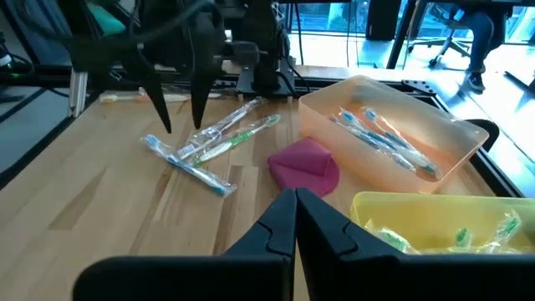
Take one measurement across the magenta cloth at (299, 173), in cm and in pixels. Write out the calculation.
True span ≈ 9.1 cm
Edge pixels: (278, 185), (331, 157)
Span in pixels = √((331 - 278)² + (185 - 157)²) = 60 px
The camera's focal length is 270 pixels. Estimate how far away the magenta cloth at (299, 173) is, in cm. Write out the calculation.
Depth = focal length × true span / span in pixels = 270 × 9.1 / 60 = 41.0 cm
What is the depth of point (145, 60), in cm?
25.7
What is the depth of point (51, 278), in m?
0.29
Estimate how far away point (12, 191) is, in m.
0.37
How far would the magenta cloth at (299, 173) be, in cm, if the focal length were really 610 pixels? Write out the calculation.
Depth = focal length × true span / span in pixels = 610 × 9.1 / 60 = 92.5 cm
